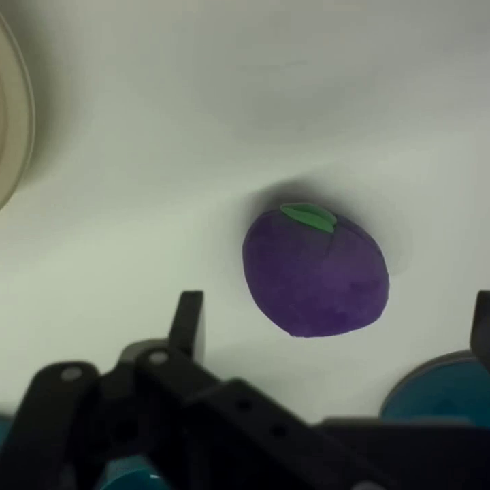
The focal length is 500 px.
Width of the purple plush toy please.
=> 7.3 cm
